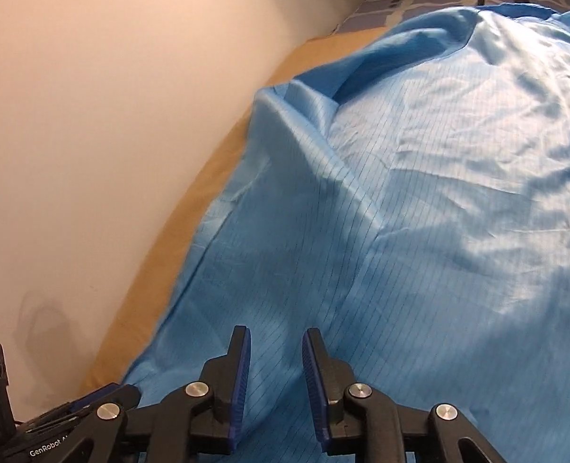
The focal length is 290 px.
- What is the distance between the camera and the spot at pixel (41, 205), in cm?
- 20.1 cm.
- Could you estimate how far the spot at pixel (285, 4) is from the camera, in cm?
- 39.1 cm.
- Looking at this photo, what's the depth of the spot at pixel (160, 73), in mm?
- 272 mm.
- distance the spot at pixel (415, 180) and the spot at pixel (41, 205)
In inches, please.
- 12.1 in.
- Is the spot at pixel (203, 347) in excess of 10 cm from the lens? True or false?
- True.
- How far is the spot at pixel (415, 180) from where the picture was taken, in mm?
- 178 mm.
